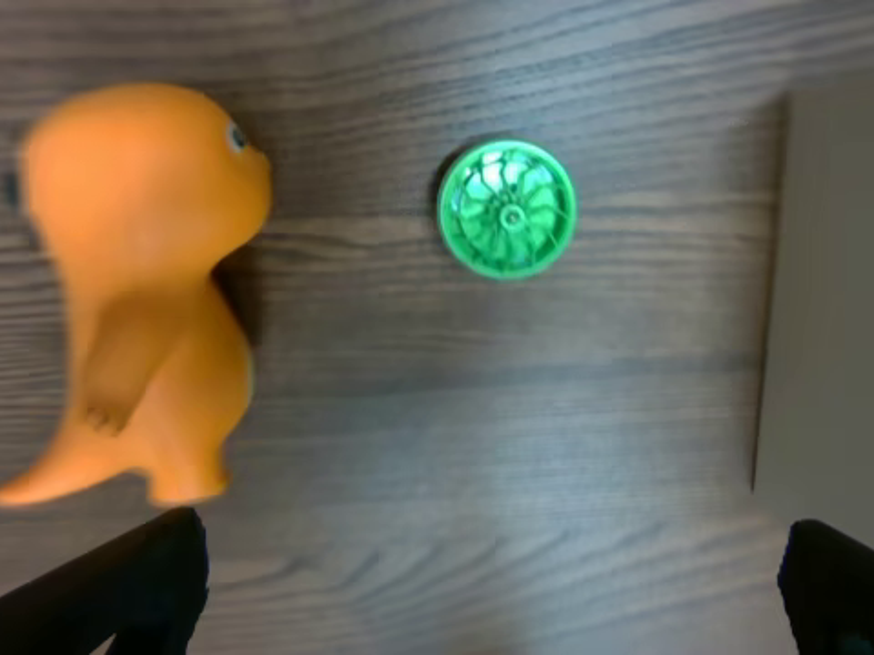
To push the orange toy @ (144, 173) toward the round green plastic spoked toy @ (505, 191), should I put my hand on the left or right side of the orange toy @ (144, 173), as seen from the camera?
Answer: left
Looking at this photo's reflection in a mirror, which side of the picture is the orange toy @ (144, 173) on, left or right?
Answer: right
